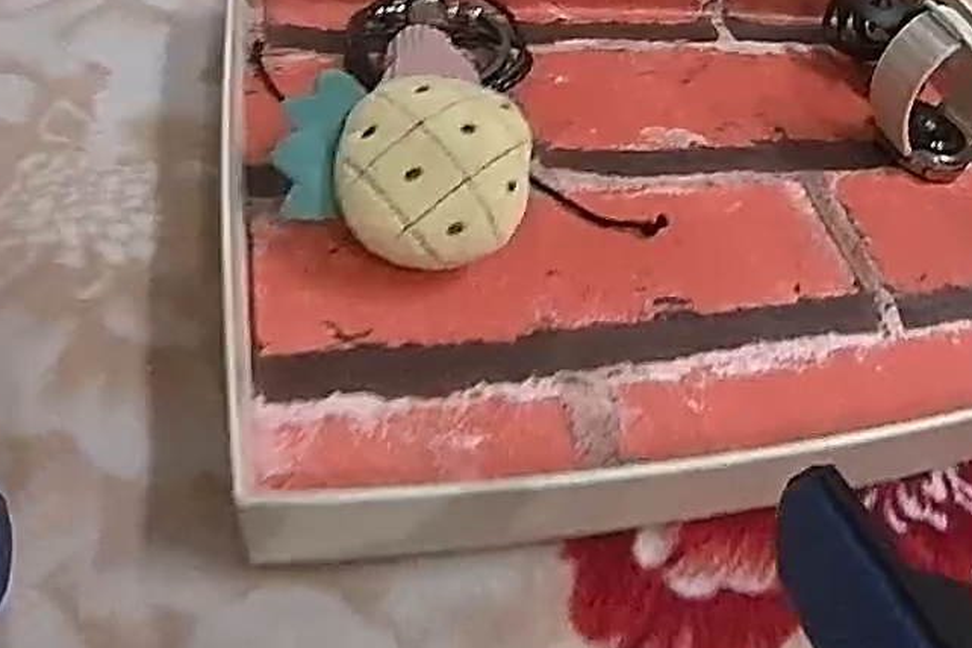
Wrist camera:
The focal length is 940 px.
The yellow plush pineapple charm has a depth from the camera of 26.1 centimetres.
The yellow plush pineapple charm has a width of 5.5 centimetres.
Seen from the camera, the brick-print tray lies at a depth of 27.9 centimetres.
